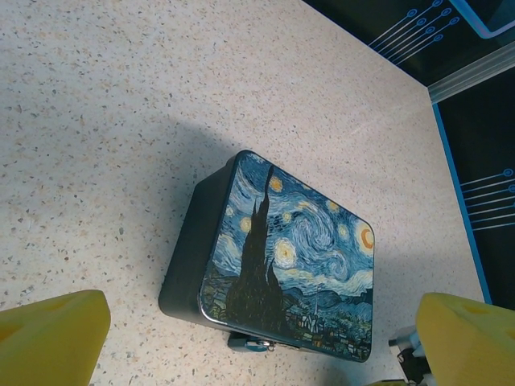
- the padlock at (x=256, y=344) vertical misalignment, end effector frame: 0.147m down.
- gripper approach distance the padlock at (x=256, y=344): 0.098m.
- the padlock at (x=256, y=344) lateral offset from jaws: 0.004m left.
